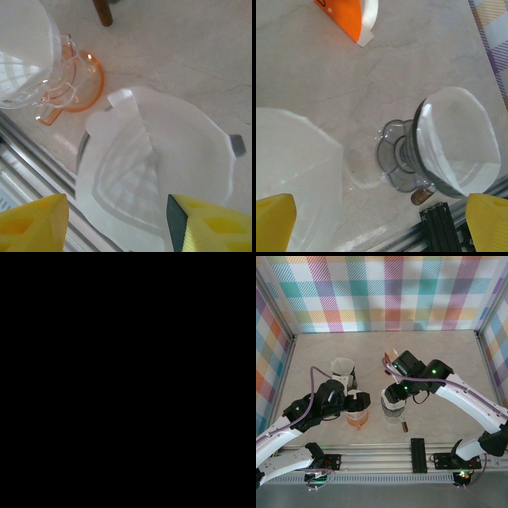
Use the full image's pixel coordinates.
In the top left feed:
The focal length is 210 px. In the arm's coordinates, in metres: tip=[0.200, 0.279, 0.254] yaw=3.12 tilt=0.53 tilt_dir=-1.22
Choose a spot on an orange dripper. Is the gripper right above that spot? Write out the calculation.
Orange dripper: at (83, 86)
Spot straight below the gripper: (139, 169)
Gap right in the image: about -0.109 m
Gap up in the image: about 0.113 m
Image right, in the arm's axes = (cos(yaw), sin(yaw)) = (cos(3.12), sin(3.12)) = (-1.000, 0.022)
Image up, in the arm's axes = (-sin(yaw), cos(yaw)) = (-0.022, -1.000)
Move = gap right * image right + gap up * image up = -0.109 * (-1.000, 0.022) + 0.113 * (-0.022, -1.000) = (0.107, -0.115) m
New position = tip + move = (0.200, 0.279) + (0.107, -0.115) = (0.307, 0.164) m
Distance to move = sqrt(0.107^2 + (-0.115)^2) = 0.157 m
Lined up (within 0.02 m)? 0.157 >= 0.02, so no
